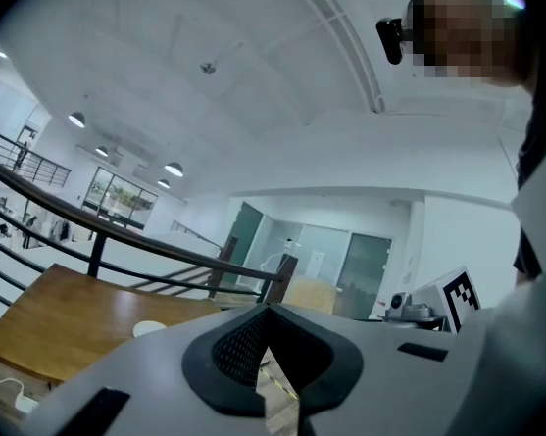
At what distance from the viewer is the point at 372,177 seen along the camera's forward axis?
1391mm

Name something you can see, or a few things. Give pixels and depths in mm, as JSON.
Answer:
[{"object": "plate", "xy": [149, 326], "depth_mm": 401}]

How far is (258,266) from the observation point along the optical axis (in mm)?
4395

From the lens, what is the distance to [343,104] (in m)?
1.95

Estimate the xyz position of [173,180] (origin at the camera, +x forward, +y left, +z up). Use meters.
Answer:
(5.375, 4.102, 1.604)

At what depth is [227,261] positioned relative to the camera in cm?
263.8

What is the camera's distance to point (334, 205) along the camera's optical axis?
3.73 metres

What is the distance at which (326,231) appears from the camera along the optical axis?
3.63 m

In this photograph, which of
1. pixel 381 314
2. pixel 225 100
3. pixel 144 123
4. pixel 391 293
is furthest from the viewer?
pixel 144 123

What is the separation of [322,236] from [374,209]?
55.86 inches

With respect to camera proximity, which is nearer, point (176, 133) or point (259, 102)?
point (259, 102)

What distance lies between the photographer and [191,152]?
4438 millimetres

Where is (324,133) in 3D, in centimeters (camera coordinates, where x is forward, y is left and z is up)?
(208.6, -79.8, 129.9)

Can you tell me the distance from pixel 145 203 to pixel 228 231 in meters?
4.64

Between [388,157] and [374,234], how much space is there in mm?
2065

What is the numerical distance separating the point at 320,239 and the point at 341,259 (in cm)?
74.3

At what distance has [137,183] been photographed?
4926mm

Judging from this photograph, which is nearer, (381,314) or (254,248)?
(381,314)
